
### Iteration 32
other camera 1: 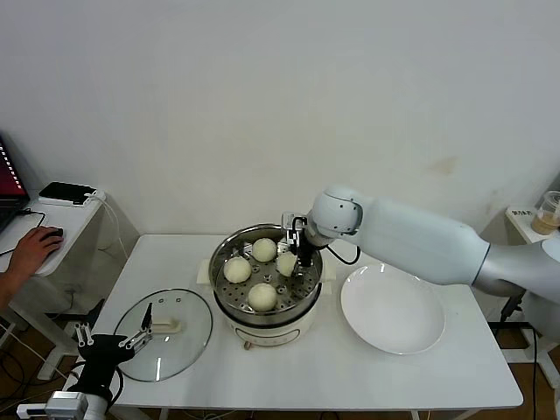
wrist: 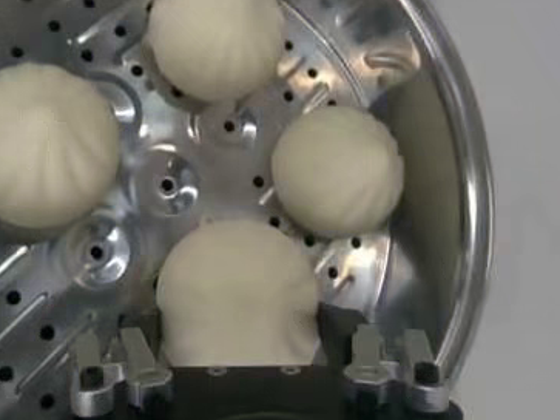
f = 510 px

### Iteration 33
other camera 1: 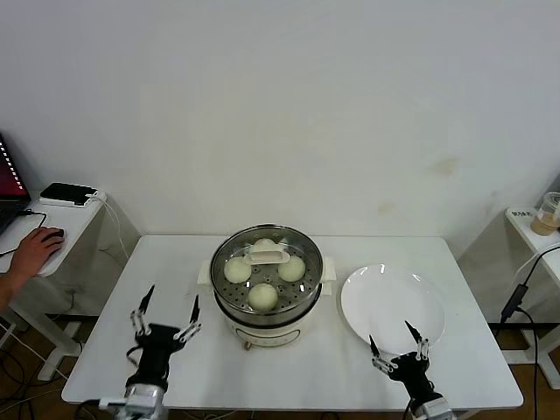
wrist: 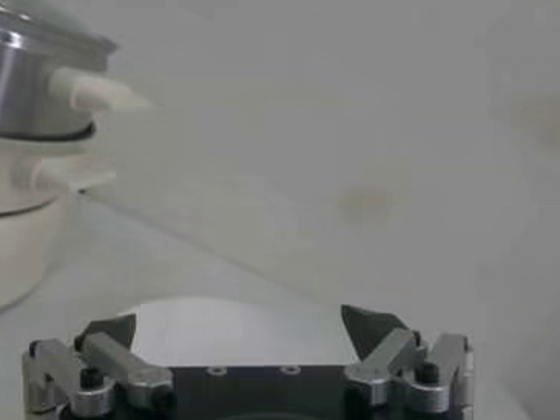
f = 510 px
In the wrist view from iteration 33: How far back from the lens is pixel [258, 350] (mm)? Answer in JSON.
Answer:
{"answer_mm": 481}
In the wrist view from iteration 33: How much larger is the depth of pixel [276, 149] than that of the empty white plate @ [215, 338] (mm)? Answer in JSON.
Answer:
{"answer_mm": 196}
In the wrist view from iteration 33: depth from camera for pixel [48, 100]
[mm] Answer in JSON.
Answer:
{"answer_mm": 312}
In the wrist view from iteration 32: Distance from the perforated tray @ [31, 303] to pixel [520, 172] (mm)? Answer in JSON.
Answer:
{"answer_mm": 408}
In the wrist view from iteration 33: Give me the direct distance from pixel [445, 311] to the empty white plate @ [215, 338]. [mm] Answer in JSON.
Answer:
{"answer_mm": 335}
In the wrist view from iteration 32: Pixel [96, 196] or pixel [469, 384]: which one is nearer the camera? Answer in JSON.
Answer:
{"answer": "pixel [96, 196]"}
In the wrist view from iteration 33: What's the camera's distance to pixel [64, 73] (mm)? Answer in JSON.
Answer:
{"answer_mm": 308}
